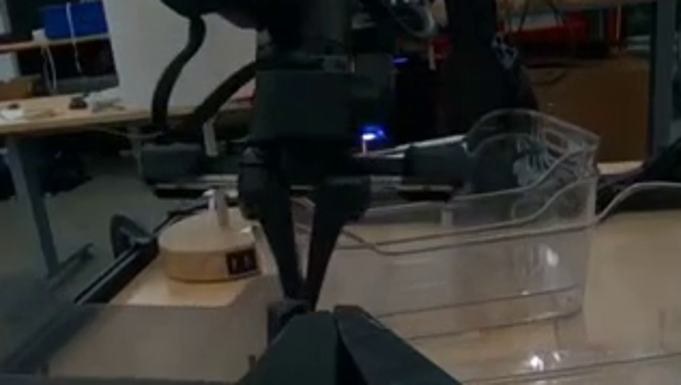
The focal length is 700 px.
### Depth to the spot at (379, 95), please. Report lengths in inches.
approx. 14.7 inches

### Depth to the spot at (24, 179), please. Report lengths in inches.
approx. 117.5 inches

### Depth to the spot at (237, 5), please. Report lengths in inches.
approx. 14.1 inches

